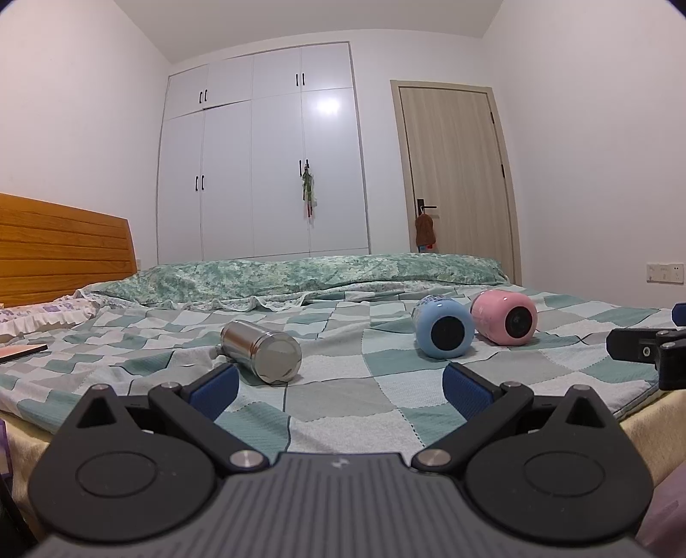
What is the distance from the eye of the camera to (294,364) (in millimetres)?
382

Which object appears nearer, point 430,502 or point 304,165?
point 430,502

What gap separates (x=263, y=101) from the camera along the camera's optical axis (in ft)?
7.540

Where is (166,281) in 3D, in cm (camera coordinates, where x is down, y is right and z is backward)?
(-2.3, -76.2, -123.5)

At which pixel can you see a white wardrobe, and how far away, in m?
[262,159], 2.326 m

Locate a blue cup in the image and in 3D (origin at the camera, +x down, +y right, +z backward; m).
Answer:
(444, 327), at (0.054, 0.132, -0.405)

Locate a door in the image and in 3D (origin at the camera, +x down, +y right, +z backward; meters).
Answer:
[455, 168], at (-0.945, 0.892, -2.331)

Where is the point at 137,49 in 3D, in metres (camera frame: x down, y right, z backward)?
(-1.972, -1.712, -1.679)

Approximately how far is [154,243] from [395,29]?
9.520 feet

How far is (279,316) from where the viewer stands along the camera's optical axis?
0.900 meters

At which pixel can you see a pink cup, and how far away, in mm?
(505, 316), 413 mm

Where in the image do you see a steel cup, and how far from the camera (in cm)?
(263, 351), 36.1 cm

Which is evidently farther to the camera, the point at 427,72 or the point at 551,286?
the point at 427,72

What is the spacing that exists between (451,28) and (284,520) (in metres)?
3.434

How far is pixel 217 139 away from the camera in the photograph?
2.317m

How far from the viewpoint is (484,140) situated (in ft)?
7.596

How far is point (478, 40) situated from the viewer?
225.5 centimetres

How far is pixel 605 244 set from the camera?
1377mm

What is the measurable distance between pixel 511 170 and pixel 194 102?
111.59 inches

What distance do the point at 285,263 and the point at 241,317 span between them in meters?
0.426

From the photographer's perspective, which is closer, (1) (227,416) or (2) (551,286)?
(1) (227,416)

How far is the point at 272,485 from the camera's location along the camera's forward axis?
0.171ft

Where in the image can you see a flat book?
(22, 352)
